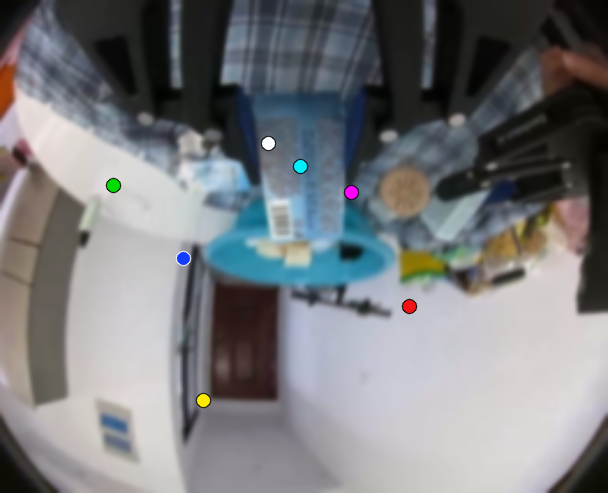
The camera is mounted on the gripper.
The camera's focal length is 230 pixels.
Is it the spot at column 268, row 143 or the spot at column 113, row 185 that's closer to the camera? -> the spot at column 268, row 143
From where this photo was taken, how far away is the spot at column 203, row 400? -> 2562 mm
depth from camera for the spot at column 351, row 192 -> 380 mm
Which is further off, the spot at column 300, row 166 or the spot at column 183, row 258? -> the spot at column 183, row 258
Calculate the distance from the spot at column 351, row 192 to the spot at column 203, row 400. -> 3629 mm
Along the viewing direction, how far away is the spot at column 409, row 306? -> 1075 mm
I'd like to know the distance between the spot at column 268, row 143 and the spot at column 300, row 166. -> 19 mm
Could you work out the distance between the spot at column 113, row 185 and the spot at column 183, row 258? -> 1383 mm
